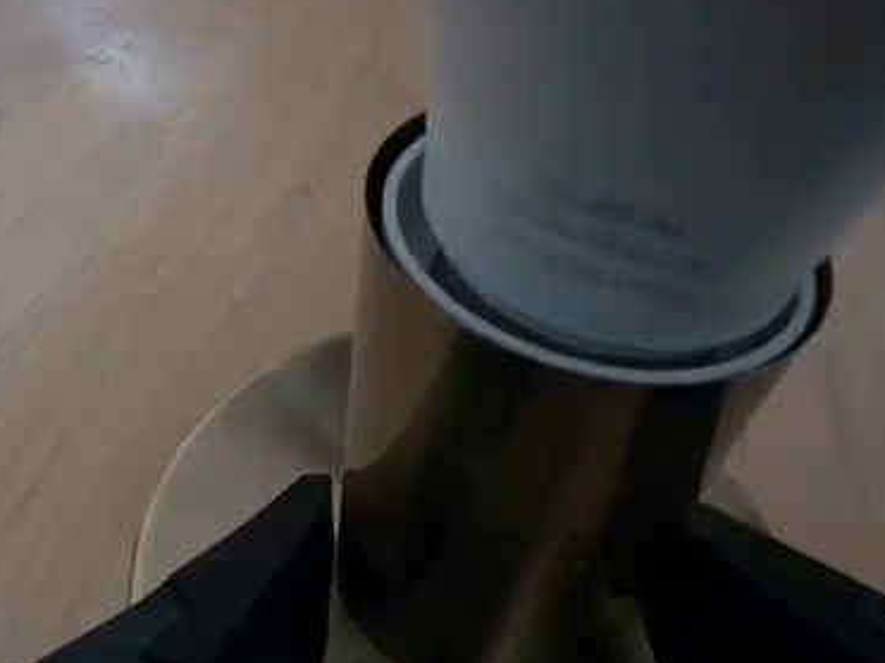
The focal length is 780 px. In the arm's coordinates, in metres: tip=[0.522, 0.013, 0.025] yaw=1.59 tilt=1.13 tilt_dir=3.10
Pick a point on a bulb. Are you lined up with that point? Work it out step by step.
Bulb: at (645, 115)
Spot straight below the gripper: (449, 619)
Gap right in the picture ≈ -0.003 m
Gap up in the picture ≈ -0.016 m, after correcting for the viewing angle (in raw pixels, the point is above the landing spot)
Picture right, in the arm's axes = (cos(yaw), sin(yaw)) = (cos(1.59), sin(1.59)) = (-0.019, 1.000)
Picture up, in the arm's axes = (-sin(yaw), cos(yaw)) = (-1.000, -0.019)
Move = gap right * picture right + gap up * picture up = -0.003 * (-0.019, 1.000) + (-0.016) * (-1.000, -0.019) = (0.016, -0.003) m
Target = tip + move = (0.522, 0.013) + (0.016, -0.003) = (0.538, 0.010) m
Distance to move = sqrt(0.016^2 + (-0.003)^2) = 0.016 m
Lined up (within 0.02 m)? 0.016 < 0.02, so yes
